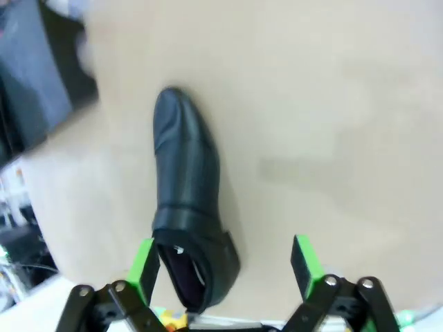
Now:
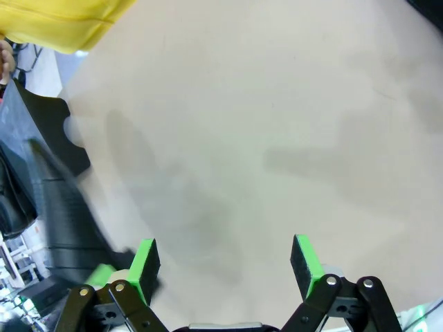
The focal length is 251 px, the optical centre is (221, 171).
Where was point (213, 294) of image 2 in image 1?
hidden
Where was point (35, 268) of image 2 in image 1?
[10, 214]
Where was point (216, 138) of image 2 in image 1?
[263, 87]
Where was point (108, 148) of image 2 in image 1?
[124, 81]
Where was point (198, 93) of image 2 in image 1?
[252, 34]
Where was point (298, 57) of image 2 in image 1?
[369, 25]
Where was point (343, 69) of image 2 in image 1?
[410, 50]
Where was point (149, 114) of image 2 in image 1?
[185, 48]
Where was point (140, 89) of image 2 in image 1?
[181, 20]
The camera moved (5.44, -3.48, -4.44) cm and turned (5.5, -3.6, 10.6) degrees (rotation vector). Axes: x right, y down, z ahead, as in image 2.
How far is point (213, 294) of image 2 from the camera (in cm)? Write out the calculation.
Same point in image 1: hidden, so can't triangulate
Depth ≈ 38.7 cm
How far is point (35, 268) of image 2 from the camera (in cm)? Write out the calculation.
Same point in image 1: (10, 214)
Lens distortion: too large to triangulate
Depth ≈ 303.5 cm
